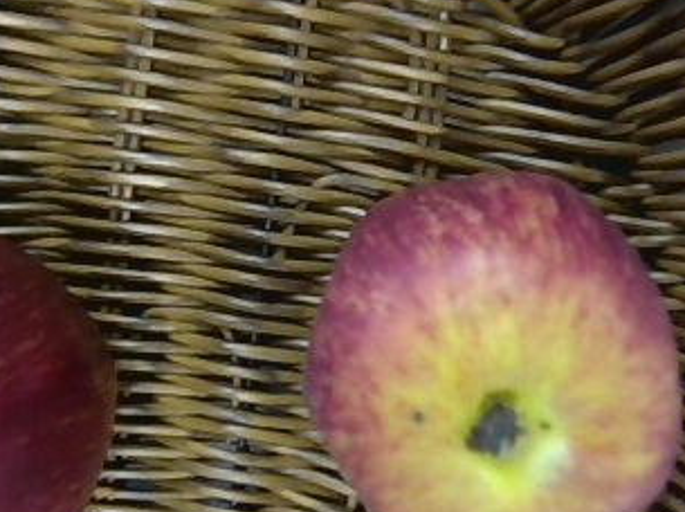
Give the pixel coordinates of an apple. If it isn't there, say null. (497, 376)
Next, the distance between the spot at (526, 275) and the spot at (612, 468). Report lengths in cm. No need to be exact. Approximately 4 cm
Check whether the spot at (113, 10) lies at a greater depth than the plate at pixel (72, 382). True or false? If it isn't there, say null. null
